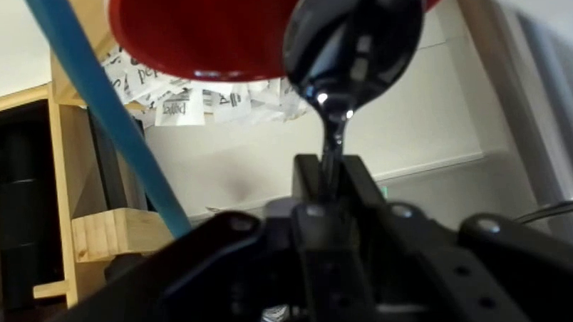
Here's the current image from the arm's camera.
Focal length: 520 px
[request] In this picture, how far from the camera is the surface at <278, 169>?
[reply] Around 17.9 in
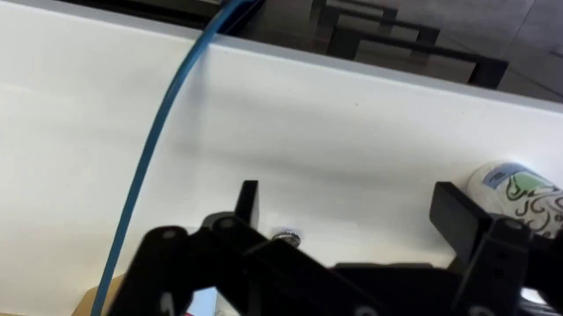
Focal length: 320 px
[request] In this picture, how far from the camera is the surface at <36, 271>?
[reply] Around 17.2 in
